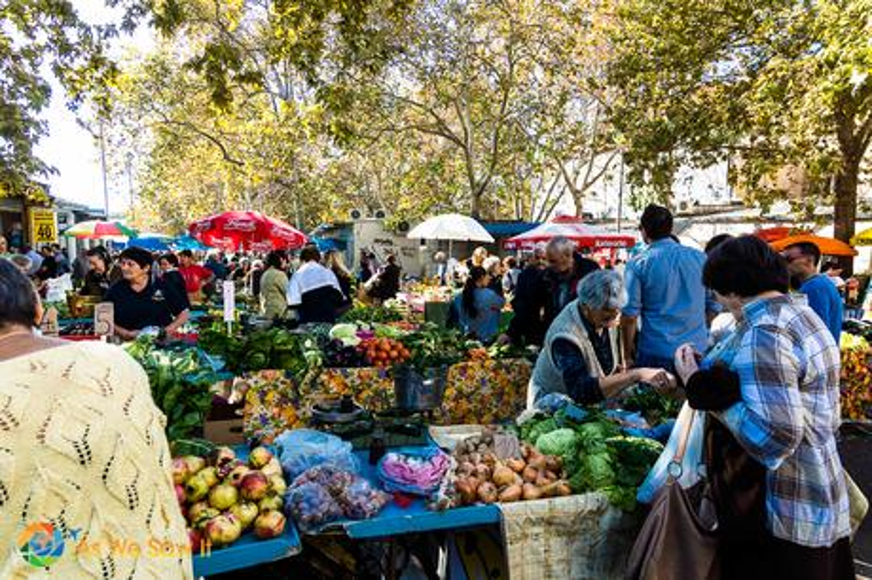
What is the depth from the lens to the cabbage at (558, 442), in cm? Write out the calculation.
Edges: (534, 442), (576, 442)
Actual size parallel to the image plane ≈ 21.4 cm
Size in pixels = 576 - 534 = 42 px
Focal length ≈ 610 px
Depth = focal length × actual size / size in pixels = 610 × 21.4 / 42 = 310.8 cm
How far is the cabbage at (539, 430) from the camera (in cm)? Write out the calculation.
Edges: (521, 438), (553, 418)
Actual size parallel to the image plane ≈ 20.4 cm
Size in pixels = √((553 - 521)² + (438 - 418)²) = 38 px
Depth = focal length × actual size / size in pixels = 610 × 20.4 / 38 = 327.5 cm
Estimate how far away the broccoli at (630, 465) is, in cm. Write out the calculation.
Edges: (607, 447), (662, 447)
Actual size parallel to the image plane ≈ 26.3 cm
Size in pixels = 662 - 607 = 55 px
Depth = focal length × actual size / size in pixels = 610 × 26.3 / 55 = 291.7 cm
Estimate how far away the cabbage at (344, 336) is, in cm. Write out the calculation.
Edges: (328, 334), (358, 334)
Actual size parallel to the image plane ≈ 25.5 cm
Size in pixels = 358 - 328 = 30 px
Depth = focal length × actual size / size in pixels = 610 × 25.5 / 30 = 518.5 cm
